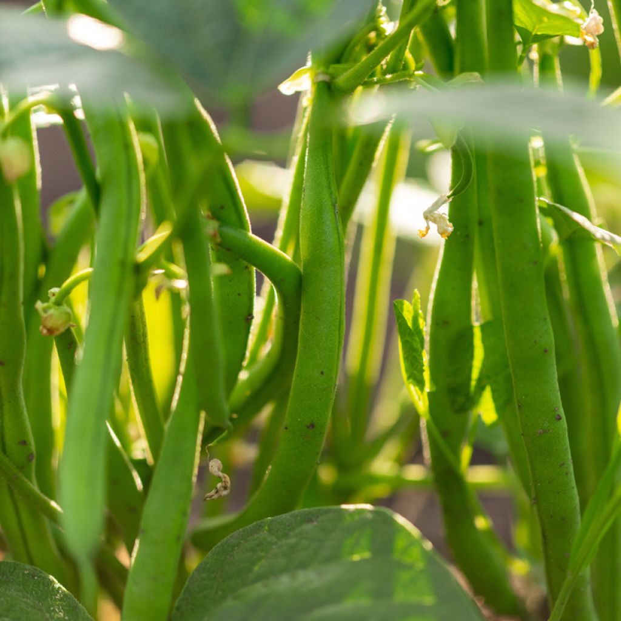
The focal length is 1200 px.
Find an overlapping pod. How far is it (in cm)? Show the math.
Location: (103, 327)
Edge pixels: (78, 557), (122, 103)
Apparent span = sqrt((122 - 78)**2 + (557 - 103)**2) = 456 px
True span ~ 9.9 cm
Depth = focal length * true span / apparent span = 1200 * 9.9 / 456 = 26.1 cm
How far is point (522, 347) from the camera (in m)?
0.32
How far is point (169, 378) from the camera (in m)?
0.43
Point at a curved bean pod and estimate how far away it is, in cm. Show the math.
Location: (311, 335)
Edge pixels: (278, 514), (326, 85)
Apparent span = sqrt((326 - 278)**2 + (514 - 85)**2) = 432 px
True span ~ 11.0 cm
Depth = focal length * true span / apparent span = 1200 * 11.0 / 432 = 30.6 cm
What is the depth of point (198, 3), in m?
0.26
